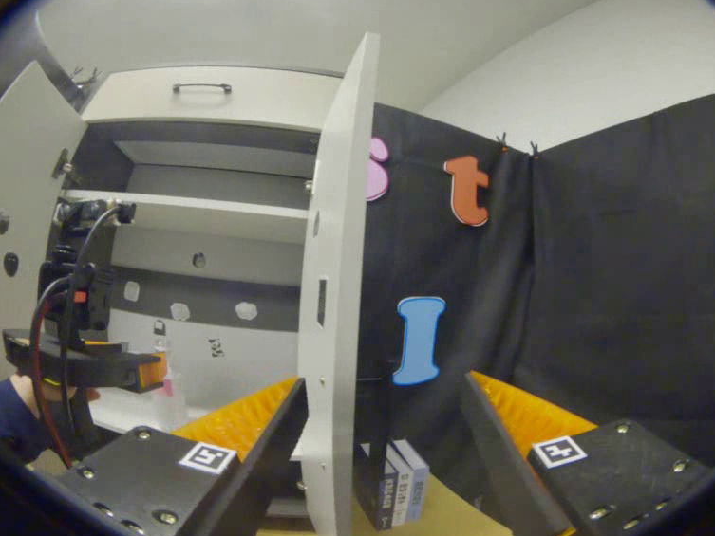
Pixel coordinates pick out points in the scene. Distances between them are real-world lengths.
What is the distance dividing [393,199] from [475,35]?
1375mm

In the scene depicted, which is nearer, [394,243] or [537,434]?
[537,434]

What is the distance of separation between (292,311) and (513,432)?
0.706 metres

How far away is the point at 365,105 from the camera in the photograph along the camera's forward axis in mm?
233

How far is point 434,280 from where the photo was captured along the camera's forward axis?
92.6 centimetres

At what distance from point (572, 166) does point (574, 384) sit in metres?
0.873

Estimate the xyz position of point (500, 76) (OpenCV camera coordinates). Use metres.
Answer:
(0.777, -1.202, 1.235)

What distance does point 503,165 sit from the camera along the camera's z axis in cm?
100.0

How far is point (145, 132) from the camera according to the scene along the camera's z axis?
42.4 cm

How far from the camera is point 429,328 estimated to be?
92.1 centimetres

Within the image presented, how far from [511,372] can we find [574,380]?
0.269m

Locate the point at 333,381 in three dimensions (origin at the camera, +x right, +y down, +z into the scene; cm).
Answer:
(-1.9, 9.8, 21.6)

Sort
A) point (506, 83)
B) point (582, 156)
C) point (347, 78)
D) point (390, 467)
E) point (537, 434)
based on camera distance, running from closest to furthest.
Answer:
point (537, 434), point (347, 78), point (390, 467), point (582, 156), point (506, 83)

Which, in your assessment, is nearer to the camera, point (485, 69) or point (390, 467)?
point (390, 467)

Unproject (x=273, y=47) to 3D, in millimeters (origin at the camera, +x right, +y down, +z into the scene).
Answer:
(-524, -1437, 1292)

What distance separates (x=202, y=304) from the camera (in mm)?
682

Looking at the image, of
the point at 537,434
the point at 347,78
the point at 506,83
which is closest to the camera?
the point at 537,434

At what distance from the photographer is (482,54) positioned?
1299 millimetres

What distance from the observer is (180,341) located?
65.7 cm

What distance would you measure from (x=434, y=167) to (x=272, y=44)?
1357 mm

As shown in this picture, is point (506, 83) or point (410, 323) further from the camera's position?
point (506, 83)

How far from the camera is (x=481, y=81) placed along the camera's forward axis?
138.0cm

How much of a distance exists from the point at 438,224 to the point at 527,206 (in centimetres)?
41.5
